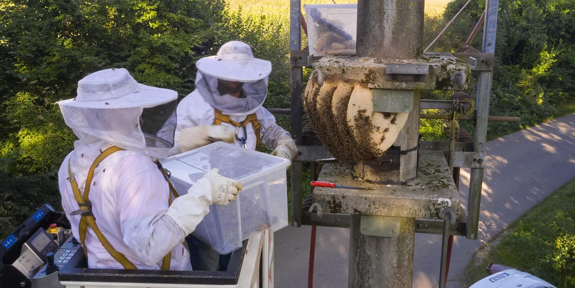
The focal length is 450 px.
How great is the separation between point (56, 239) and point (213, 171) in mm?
1156

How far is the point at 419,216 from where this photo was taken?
6.71 ft

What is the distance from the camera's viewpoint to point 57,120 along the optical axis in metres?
5.43

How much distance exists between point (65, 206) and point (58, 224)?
0.65 meters

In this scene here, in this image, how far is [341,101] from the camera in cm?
204

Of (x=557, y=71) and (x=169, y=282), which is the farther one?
(x=557, y=71)

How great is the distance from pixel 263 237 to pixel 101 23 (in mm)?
5336

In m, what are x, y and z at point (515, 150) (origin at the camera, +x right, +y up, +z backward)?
(5.82, -0.16, -11.62)

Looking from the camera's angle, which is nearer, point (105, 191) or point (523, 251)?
point (105, 191)

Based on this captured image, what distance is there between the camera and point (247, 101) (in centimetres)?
326

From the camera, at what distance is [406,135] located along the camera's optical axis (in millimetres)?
2213

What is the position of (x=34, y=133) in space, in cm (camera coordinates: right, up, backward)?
(-302, 12, -535)

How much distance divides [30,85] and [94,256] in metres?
4.38

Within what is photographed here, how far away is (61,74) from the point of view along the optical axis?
19.3 ft

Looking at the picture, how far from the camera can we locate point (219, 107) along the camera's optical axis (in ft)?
10.5

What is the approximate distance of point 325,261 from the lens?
6453 millimetres

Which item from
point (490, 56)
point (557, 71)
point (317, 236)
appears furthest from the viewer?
point (557, 71)

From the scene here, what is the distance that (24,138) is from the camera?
5.28 m

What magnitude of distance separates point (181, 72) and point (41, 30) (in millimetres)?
1950

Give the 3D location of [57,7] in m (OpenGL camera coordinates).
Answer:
(-3.06, 1.82, -5.95)

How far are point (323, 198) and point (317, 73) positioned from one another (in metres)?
0.59

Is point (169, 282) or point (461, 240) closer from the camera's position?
point (169, 282)

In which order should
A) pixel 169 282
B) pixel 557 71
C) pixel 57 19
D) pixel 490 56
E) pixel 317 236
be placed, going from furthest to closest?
pixel 557 71, pixel 317 236, pixel 57 19, pixel 490 56, pixel 169 282
